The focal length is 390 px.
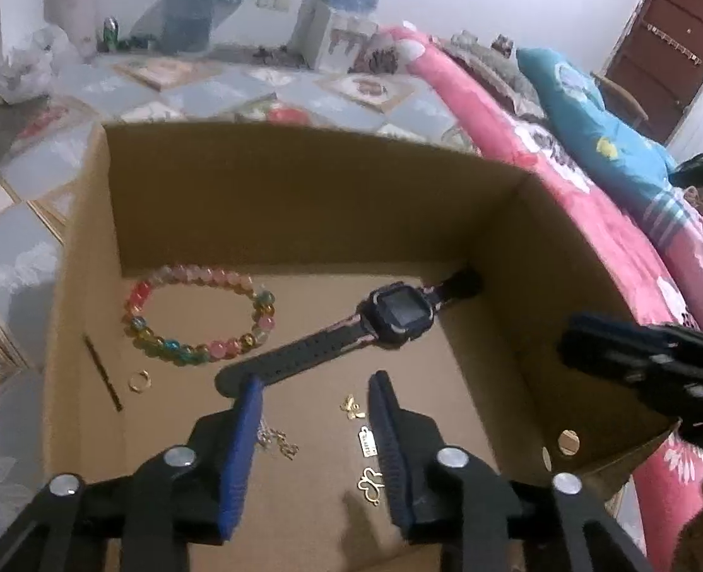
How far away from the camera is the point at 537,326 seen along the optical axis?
274 millimetres

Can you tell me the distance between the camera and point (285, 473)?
18.6 centimetres

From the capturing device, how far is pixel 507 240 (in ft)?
0.972

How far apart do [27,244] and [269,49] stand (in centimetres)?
201.4

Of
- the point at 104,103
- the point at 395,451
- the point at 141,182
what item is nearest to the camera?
the point at 395,451

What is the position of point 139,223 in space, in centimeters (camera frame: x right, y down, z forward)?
(-12.4, -3.7, 20.2)

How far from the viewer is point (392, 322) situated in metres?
0.259

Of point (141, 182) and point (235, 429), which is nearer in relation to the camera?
point (235, 429)

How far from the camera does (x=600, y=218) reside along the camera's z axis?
49.3 centimetres

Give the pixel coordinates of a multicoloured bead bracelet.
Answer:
(199,315)

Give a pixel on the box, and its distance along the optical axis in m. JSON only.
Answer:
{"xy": [310, 183], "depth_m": 0.224}

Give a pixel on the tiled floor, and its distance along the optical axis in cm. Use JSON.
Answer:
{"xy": [13, 271], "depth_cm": 19.0}

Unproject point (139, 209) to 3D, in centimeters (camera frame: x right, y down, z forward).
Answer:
(-11.9, -4.5, 19.5)

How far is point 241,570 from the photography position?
145mm

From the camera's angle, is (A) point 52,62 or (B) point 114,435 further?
(A) point 52,62

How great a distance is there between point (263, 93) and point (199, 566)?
48.6 cm

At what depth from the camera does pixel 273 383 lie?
21.7cm

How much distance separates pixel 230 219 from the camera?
225 millimetres

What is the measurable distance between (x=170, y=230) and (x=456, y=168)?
0.621ft

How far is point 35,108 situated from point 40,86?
0.128m
